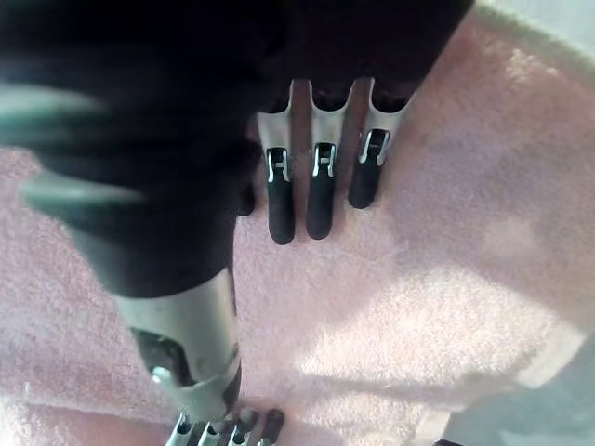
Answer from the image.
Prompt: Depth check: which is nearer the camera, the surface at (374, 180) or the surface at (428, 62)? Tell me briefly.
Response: That would be the surface at (428, 62).

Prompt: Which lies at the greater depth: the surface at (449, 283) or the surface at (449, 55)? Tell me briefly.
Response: That's the surface at (449, 283).

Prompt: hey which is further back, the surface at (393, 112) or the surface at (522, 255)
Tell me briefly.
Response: Probably the surface at (522, 255).

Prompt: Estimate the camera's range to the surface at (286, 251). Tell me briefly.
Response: The camera is 158 mm from the surface at (286, 251).

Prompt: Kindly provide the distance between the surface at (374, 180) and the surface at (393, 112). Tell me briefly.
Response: approx 30 mm

